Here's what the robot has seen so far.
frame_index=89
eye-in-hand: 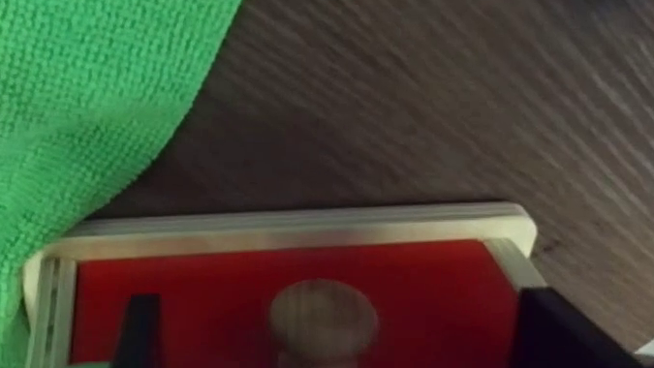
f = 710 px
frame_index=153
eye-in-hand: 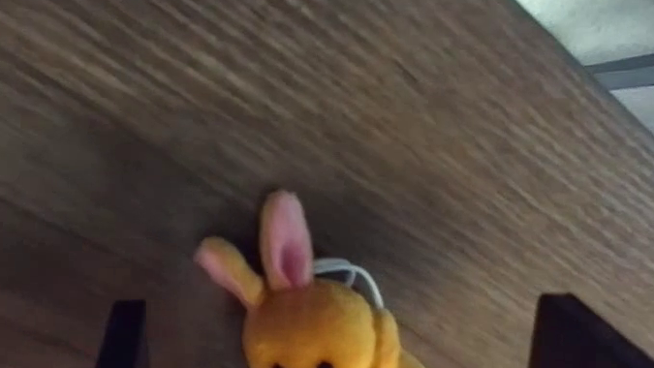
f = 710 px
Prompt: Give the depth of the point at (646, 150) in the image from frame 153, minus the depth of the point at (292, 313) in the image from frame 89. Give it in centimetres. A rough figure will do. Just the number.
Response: 5

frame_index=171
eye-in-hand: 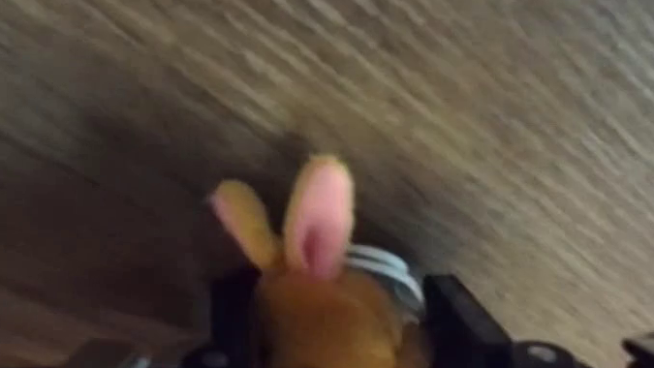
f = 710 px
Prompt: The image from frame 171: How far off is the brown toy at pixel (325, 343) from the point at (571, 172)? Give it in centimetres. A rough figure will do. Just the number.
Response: 7

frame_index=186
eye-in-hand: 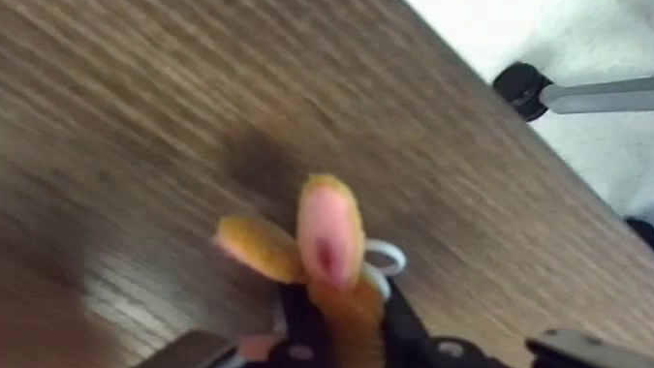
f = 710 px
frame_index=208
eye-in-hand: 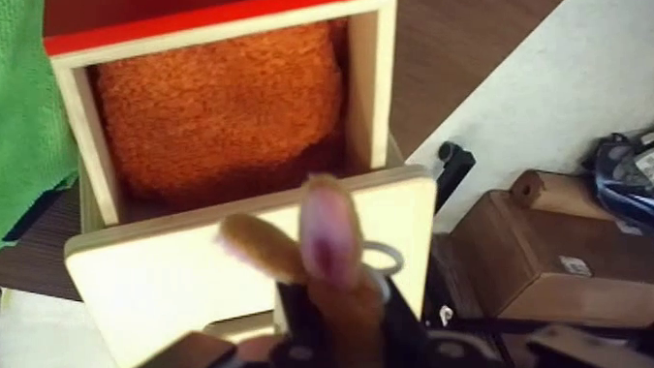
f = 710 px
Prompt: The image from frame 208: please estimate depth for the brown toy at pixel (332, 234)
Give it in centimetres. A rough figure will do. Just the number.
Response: 15

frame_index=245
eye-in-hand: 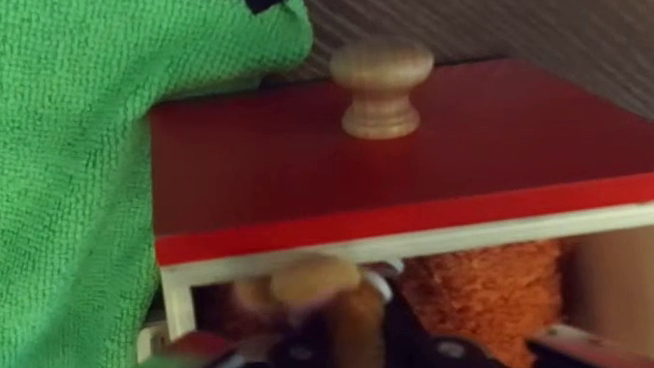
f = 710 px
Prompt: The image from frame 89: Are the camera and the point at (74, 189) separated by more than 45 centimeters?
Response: Nope

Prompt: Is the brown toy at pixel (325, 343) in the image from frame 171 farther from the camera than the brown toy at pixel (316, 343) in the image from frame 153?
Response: Nope

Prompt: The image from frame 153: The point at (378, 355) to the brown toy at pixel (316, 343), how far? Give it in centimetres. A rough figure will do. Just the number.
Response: 2

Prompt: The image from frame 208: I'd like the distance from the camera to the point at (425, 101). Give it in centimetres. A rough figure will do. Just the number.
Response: 41

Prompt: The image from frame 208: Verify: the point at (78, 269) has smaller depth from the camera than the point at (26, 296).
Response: Yep

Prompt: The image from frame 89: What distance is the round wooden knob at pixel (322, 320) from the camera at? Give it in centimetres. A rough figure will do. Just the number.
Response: 16

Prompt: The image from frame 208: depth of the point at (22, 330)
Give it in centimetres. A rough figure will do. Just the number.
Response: 173

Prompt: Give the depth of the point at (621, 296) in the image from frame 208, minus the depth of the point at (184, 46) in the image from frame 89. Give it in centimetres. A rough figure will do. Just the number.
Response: 136

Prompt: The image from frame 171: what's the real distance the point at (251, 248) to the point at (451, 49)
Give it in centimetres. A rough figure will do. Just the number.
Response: 6

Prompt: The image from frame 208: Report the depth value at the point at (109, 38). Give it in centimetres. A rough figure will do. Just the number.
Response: 22

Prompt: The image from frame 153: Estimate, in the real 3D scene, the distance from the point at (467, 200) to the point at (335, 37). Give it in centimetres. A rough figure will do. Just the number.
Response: 6

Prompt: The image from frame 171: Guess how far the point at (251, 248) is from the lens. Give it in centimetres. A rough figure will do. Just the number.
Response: 15

